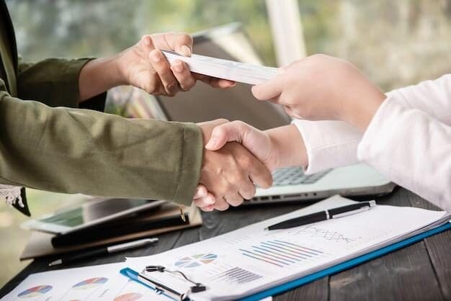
**Whats the length of the laptop at (264, 120)
I need it in feet. Just the number.**
1.2

**For this photo, is the tablet device or the paper document at (225, 68) closer to the camera?**
paper document

**Okay, and how long is the notebook at (46, 245), in feet? Just the number.**
0.8

**In this image, which is closer: the notebook at (46, 245) or the laptop at (264, 120)?**
notebook

**From this vantage point, how far off is the black pen at (325, 215), in feet? Just the number.**
3.7

